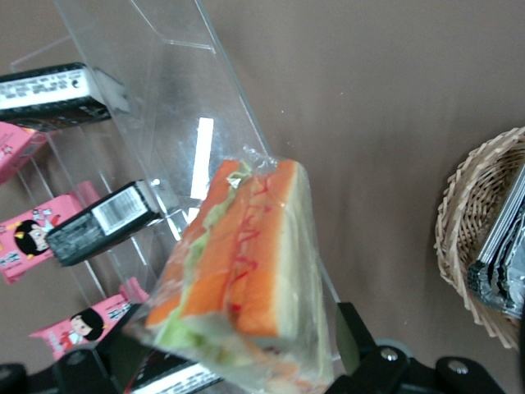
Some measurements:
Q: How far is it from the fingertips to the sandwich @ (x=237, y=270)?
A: 6.2 centimeters
